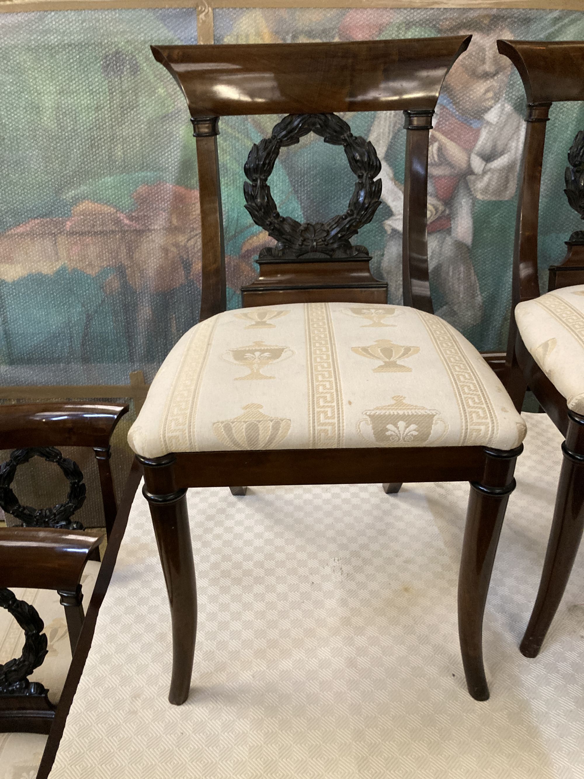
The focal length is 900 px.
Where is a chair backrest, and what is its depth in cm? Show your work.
Location: (320, 99)
Opposite edges: (299, 300), (322, 43)
Span in the image = √((322 - 299)² + (300 - 43)²) = 258 px
Actual span ≈ 36.0 cm
Depth = focal length · actual span / span in the image = 900 · 36.0 / 258 = 125.6 cm
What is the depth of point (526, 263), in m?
1.323
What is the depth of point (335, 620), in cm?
125.6
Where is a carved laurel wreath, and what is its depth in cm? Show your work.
Location: (319, 230)
Opposite edges: (309, 114), (315, 251)
Span in the image = √((315 - 309)² + (251 - 114)²) = 137 px
Actual span ≈ 19.5 cm
Depth = focal length · actual span / span in the image = 900 · 19.5 / 137 = 128.1 cm
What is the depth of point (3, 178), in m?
1.618
